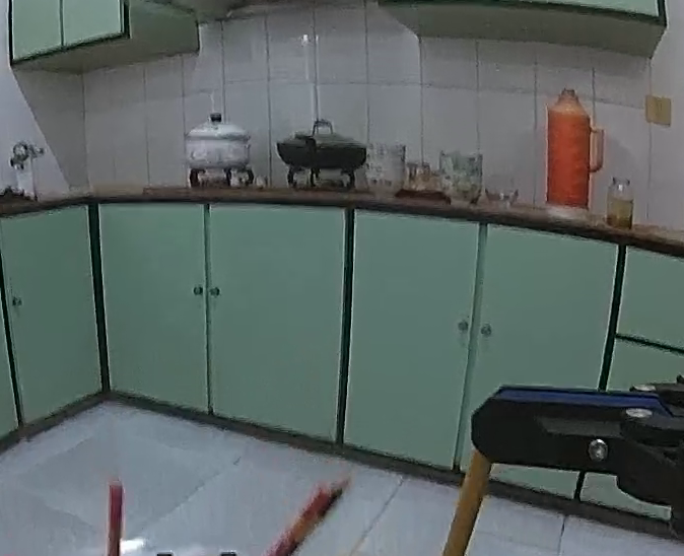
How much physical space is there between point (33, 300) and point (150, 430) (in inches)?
23.01

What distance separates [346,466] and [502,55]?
144.9 cm

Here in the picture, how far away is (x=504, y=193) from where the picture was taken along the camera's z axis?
1.98 meters

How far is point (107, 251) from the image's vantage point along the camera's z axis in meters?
2.07

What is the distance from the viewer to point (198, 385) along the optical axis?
2016mm

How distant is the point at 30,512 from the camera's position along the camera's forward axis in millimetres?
1394

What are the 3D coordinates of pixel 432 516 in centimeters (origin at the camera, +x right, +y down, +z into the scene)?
(25.9, 61.2, 156.1)

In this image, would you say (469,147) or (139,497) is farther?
(469,147)

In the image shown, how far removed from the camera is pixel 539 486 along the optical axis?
163.6cm

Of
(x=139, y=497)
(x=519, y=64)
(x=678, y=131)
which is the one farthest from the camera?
(x=519, y=64)

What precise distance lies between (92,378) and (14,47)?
4.706 ft

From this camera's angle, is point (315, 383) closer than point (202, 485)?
No

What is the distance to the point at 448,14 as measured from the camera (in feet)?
5.70

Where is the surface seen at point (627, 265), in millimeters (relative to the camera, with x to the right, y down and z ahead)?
(719, -67, 1457)

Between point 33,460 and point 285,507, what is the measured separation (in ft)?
2.68

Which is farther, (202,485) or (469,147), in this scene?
(469,147)

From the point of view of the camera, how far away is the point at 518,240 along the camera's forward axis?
155.7cm

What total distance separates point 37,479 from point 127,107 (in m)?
1.70

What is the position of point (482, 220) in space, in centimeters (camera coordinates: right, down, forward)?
(36.3, -15.6, 158.5)

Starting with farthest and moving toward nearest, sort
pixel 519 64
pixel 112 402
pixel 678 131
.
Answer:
pixel 112 402 → pixel 519 64 → pixel 678 131

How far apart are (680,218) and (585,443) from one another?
2031 millimetres

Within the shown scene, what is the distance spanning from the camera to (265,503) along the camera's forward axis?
5.150 ft

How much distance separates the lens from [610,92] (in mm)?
1885
